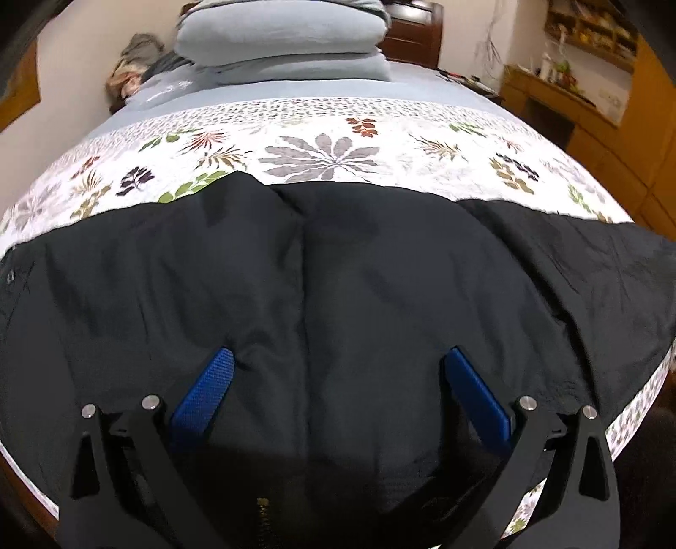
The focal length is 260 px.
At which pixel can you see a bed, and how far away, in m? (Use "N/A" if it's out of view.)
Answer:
column 330, row 126, 0.397 meters
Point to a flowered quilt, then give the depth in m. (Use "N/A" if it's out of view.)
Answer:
column 380, row 139, 0.361 meters
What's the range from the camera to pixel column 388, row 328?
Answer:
0.121 meters or so.
